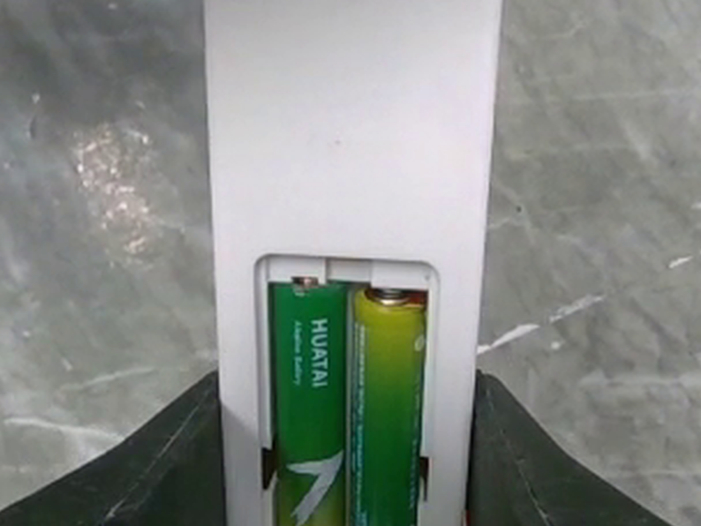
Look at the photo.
camera range to the remote control at pixel (x=353, y=12) (inches)	4.2
the remote control at pixel (x=353, y=12)–pixel (x=404, y=12) distance (inches)	0.2
estimated 3D distance, pixel (x=499, y=409) to pixel (x=261, y=305) (inches)	1.4
nearer the camera, pixel (x=49, y=160) or pixel (x=499, y=409)	pixel (x=499, y=409)
pixel (x=404, y=12) vs pixel (x=178, y=8) closest	pixel (x=404, y=12)
pixel (x=261, y=305) depth value (inches)	4.8
est. distance pixel (x=178, y=8) to pixel (x=116, y=252) (inches)	3.0
